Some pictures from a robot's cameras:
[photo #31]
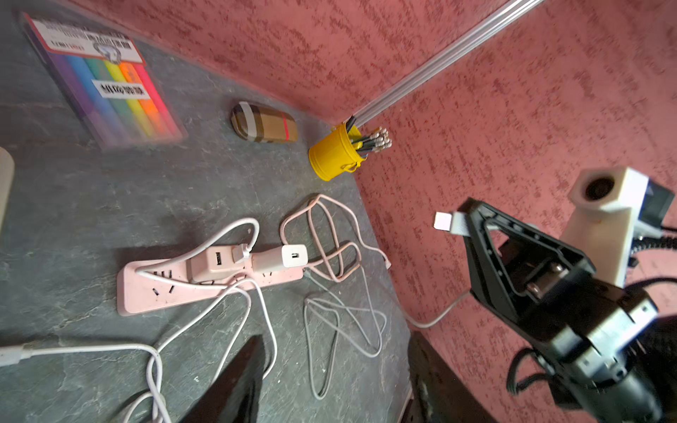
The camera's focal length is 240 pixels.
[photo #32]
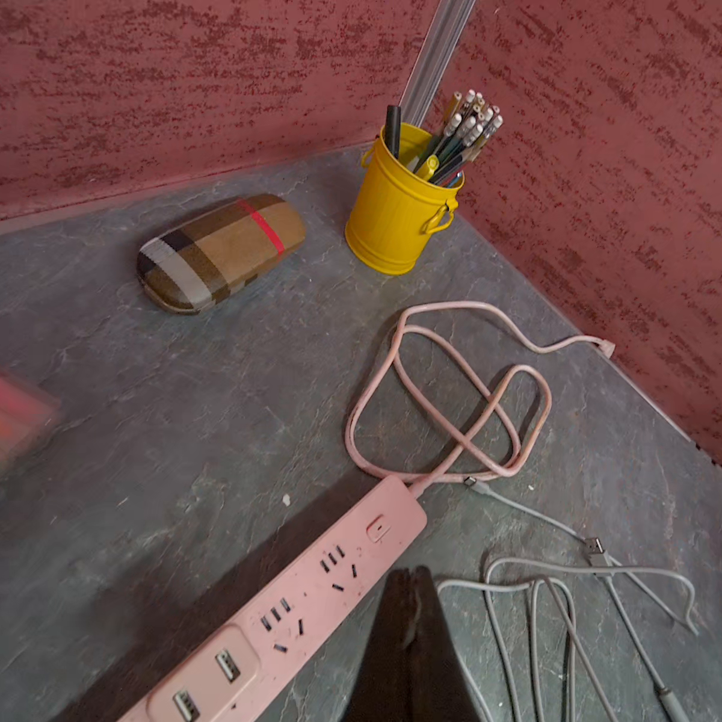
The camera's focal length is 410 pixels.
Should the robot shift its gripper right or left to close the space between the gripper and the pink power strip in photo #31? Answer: left
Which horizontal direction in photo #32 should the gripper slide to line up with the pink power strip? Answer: left
